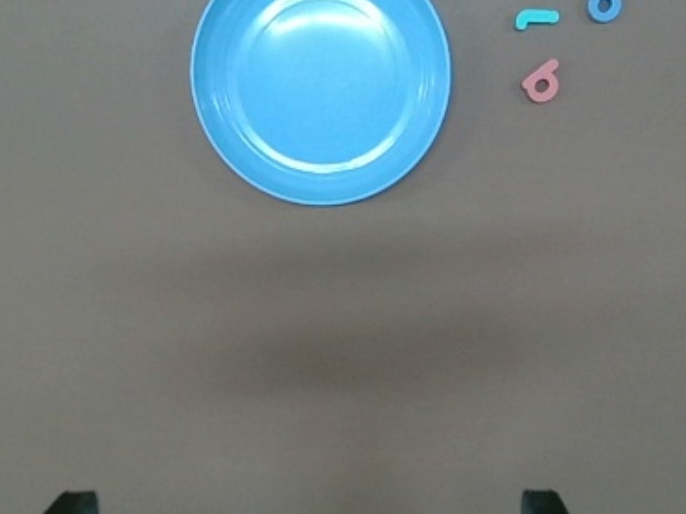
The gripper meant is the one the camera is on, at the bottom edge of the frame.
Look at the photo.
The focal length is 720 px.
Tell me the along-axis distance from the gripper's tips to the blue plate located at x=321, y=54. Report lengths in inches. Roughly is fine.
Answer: 16 inches or so.
